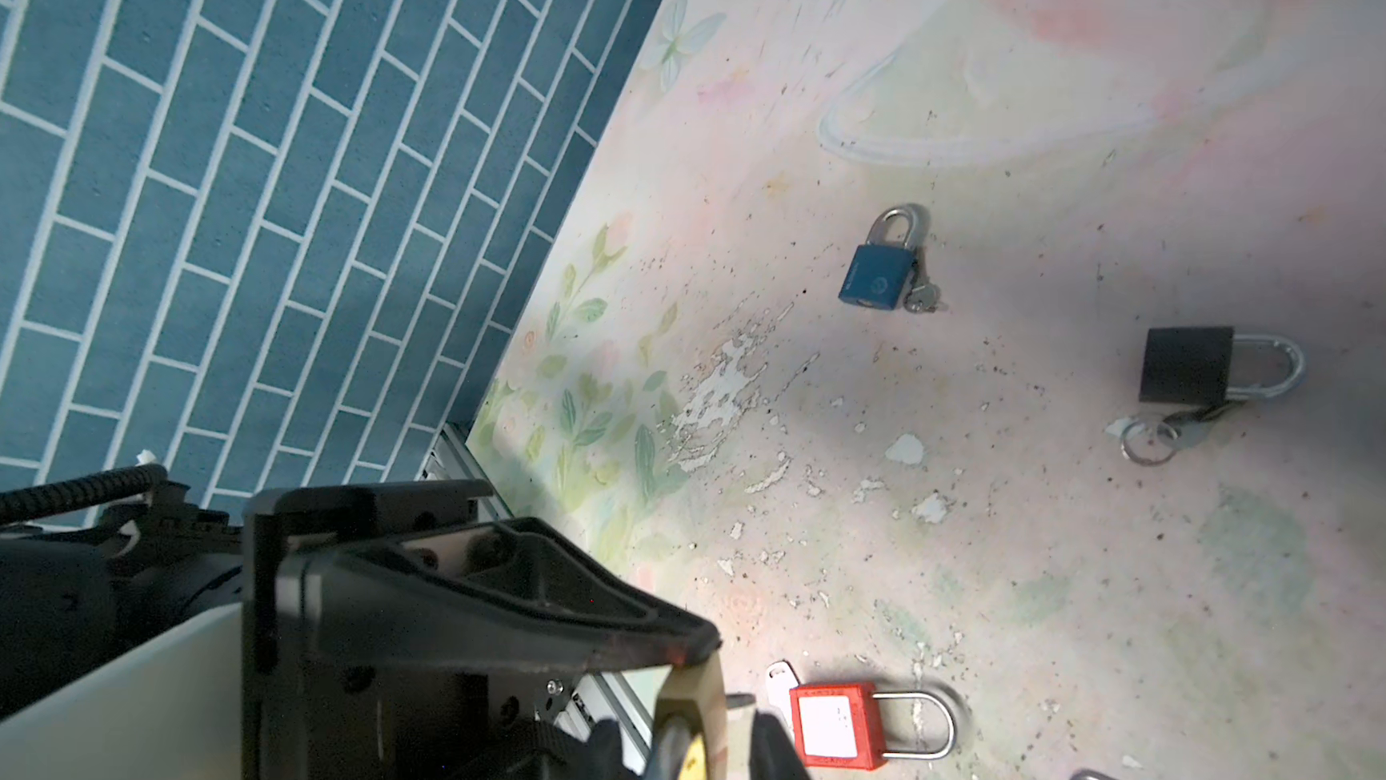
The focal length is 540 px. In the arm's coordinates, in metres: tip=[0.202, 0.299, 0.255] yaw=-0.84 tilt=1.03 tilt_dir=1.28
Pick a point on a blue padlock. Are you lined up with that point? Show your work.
Blue padlock: pixel (878, 275)
Going straight down, the gripper lands at: (673, 745)
Gap right in the picture ≈ -0.019 m (measured parallel to the ground, though from here the point appears right of the landing spot)
Gap up in the picture ≈ 0.223 m
Picture right, in the arm's axes = (cos(yaw), sin(yaw)) = (cos(-0.84), sin(-0.84)) = (0.667, -0.745)
Picture up, in the arm's axes = (-sin(yaw), cos(yaw)) = (0.745, 0.667)
Move = gap right × picture right + gap up × picture up = -0.019 × (0.667, -0.745) + 0.223 × (0.745, 0.667) = (0.153, 0.163) m
New position = tip + move = (0.202, 0.299) + (0.153, 0.163) = (0.355, 0.462) m
Length of the move = √(0.153² + 0.163²) = 0.224 m
Lined up (within 0.02 m)? 0.224 ≥ 0.02, so no
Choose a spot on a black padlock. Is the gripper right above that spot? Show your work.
Black padlock: pixel (1183, 364)
Going straight down, the gripper lands at: (673, 745)
Gap right in the picture ≈ 0.102 m
Gap up in the picture ≈ 0.125 m
Picture right, in the arm's axes = (cos(yaw), sin(yaw)) = (cos(-0.84), sin(-0.84)) = (0.667, -0.745)
Picture up, in the arm's axes = (-sin(yaw), cos(yaw)) = (0.745, 0.667)
Move = gap right × picture right + gap up × picture up = 0.102 × (0.667, -0.745) + 0.125 × (0.745, 0.667) = (0.161, 0.007) m
New position = tip + move = (0.202, 0.299) + (0.161, 0.007) = (0.363, 0.306) m
Length of the move = √(0.161² + 0.007²) = 0.161 m
Lined up (within 0.02 m)? 0.161 ≥ 0.02, so no
